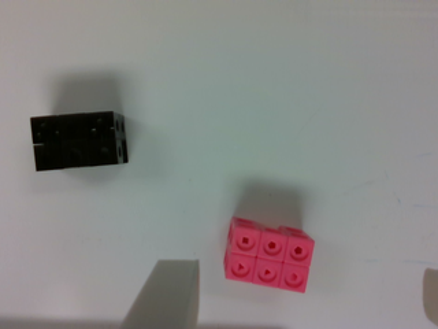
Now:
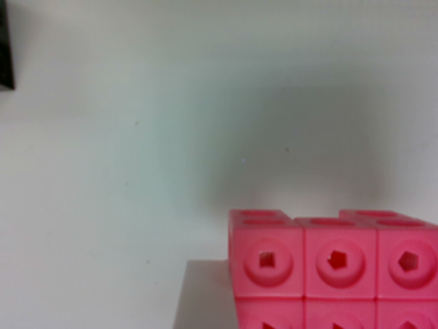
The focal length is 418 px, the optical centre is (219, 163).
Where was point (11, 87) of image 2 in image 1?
[126, 161]
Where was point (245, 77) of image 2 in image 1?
[246, 156]
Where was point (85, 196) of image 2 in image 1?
[162, 217]
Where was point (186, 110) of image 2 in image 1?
[215, 173]
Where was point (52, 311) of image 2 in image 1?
[144, 276]
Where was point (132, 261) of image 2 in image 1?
[185, 251]
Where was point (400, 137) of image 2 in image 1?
[329, 188]
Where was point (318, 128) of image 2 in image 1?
[285, 183]
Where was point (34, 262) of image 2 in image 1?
[136, 250]
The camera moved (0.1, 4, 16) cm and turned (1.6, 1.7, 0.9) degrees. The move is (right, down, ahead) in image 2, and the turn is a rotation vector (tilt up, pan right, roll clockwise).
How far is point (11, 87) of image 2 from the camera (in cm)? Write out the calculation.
Same point in image 1: (126, 161)
Lens distortion: small
Without the rotation = (126, 161) rotated by (-1.6, -1.7, -0.9) degrees = (113, 174)
Parallax in x = 113 - 11 = 102 px
Pixels from centre = 113 - 219 = -106 px
Depth = (focal length × move right - pixels from centre × move ahead) / parallax = (418 × 0.1 - (-106) × 16) / 102 = (41.8 - (-1696)) / 102 = 1737.8 / 102 = 17.0 cm
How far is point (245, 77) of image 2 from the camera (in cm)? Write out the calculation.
Same point in image 1: (246, 156)
Lens distortion: small
Without the rotation = (246, 156) rotated by (-1.6, -1.7, -0.9) degrees = (234, 167)
Parallax in y = 167 - 77 = 90 px
Pixels from centre = 167 - 163 = 4 px
Depth = (focal length × move down - pixels from centre × move ahead) / parallax = (418 × 4 - 4 × 16) / 90 = (1672 - 64) / 90 = 1608 / 90 = 17.9 cm
